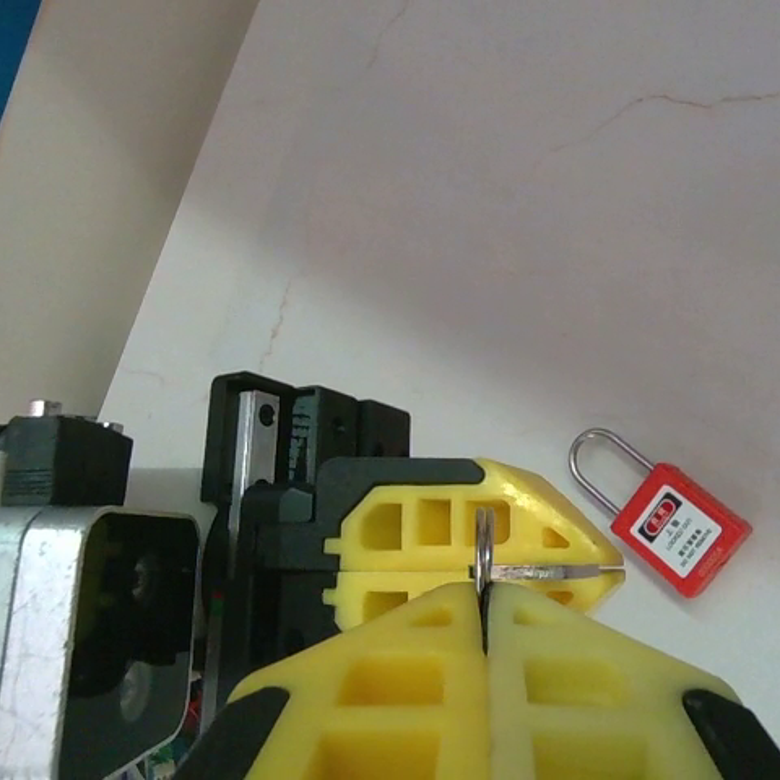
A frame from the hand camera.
> would the padlock be more than 6 centimeters across
[a] Yes
[b] No
b
> What's the biggest dimension of the padlock?
[a] 9.3 centimeters
[b] 5.2 centimeters
a
